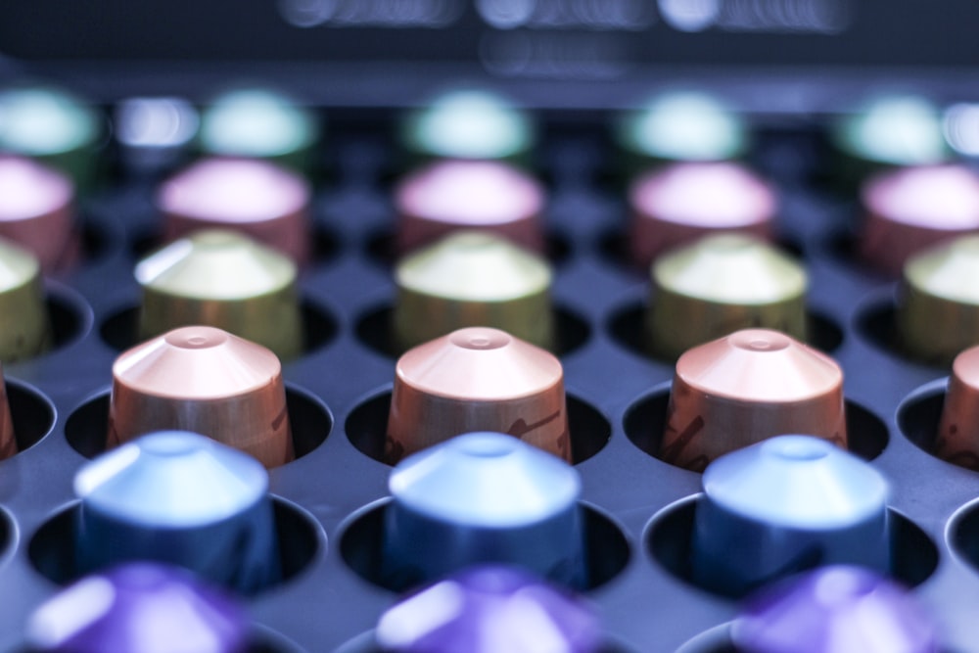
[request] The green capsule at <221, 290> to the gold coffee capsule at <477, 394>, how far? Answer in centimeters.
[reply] 5.4 cm
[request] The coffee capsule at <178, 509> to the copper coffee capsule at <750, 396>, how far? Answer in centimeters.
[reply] 8.2 cm
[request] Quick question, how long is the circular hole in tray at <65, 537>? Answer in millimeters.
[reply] 39 mm
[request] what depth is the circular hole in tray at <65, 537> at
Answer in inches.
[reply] 10.6 in
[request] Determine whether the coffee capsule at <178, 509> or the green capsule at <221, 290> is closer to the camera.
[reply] the coffee capsule
